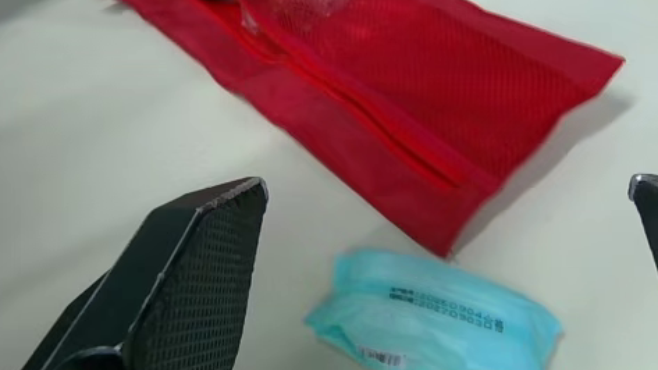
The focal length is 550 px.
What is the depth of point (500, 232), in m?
0.283
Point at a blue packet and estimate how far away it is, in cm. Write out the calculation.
Position in the image: (422, 322)
Endpoints: (331, 294), (546, 359)
Apparent size = sqrt((546 - 331)**2 + (359 - 294)**2) = 225 px
Physical size ~ 9.8 cm
Distance from the camera = focal length * physical size / apparent size = 550 * 9.8 / 225 = 24.0 cm
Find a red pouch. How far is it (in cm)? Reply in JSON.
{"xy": [422, 95], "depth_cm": 33.6}
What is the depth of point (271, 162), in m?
0.320
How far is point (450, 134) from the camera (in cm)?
31.2
